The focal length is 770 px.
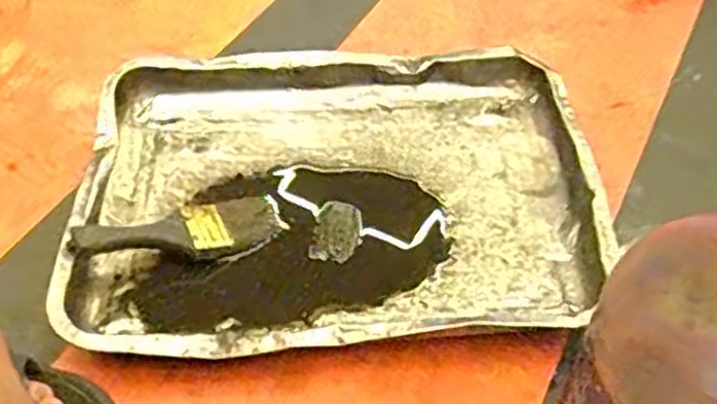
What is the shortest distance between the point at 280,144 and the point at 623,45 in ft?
1.174

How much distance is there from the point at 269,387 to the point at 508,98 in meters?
0.328

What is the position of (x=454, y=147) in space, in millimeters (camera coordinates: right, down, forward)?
(81, -46, 656)

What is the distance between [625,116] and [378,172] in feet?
0.793

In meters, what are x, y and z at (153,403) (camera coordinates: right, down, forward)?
(-0.134, 0.131, 0.499)

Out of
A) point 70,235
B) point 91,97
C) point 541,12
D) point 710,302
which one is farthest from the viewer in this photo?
point 541,12

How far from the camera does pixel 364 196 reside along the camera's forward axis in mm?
631

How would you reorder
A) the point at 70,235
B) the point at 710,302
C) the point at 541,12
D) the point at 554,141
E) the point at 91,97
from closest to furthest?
the point at 710,302, the point at 70,235, the point at 554,141, the point at 91,97, the point at 541,12

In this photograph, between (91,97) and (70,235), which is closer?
(70,235)

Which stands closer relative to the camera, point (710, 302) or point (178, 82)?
point (710, 302)

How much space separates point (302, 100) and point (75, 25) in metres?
0.290

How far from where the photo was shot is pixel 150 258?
0.570 meters

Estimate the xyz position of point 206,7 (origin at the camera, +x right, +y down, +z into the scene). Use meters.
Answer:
(-0.164, -0.210, 0.834)

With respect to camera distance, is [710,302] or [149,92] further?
[149,92]

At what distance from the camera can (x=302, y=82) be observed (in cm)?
68.2

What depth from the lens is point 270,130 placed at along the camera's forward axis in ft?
2.202

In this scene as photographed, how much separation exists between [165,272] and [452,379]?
224 mm

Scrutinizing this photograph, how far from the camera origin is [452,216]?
0.613 metres

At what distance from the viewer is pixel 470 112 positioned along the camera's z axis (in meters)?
0.674

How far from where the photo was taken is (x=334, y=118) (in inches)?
26.82

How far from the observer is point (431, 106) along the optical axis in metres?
0.680

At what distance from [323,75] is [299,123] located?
0.158 ft

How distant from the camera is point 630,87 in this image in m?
0.733
